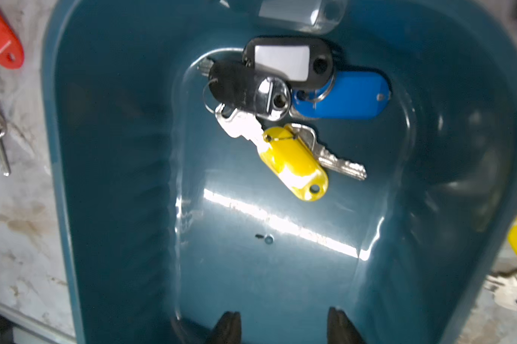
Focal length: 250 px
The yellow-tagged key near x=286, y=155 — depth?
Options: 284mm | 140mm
140mm
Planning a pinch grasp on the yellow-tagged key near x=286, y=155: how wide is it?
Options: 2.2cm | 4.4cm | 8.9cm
2.2cm
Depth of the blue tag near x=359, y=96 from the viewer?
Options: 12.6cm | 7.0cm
12.6cm
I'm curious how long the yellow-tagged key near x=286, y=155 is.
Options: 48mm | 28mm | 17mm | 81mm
48mm
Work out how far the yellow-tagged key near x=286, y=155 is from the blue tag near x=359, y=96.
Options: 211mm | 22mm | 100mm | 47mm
47mm
